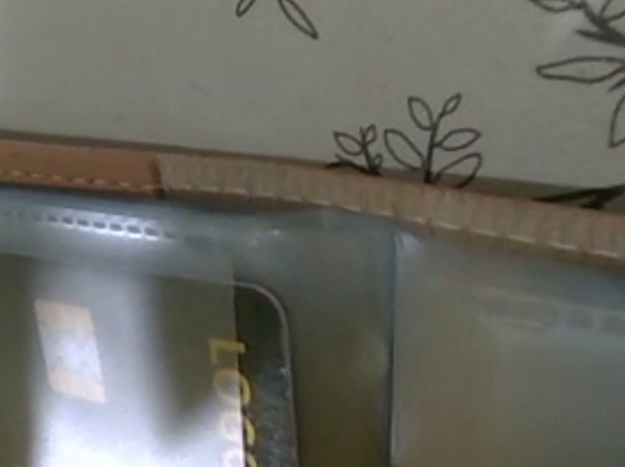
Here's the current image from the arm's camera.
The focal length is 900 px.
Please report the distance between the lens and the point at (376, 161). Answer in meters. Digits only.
0.08
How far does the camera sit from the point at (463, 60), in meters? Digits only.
0.07
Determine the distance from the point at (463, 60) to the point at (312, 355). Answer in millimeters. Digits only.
30
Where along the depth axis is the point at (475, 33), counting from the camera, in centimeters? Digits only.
7
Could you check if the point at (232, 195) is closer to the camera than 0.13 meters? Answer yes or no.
yes
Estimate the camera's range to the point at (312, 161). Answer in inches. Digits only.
3
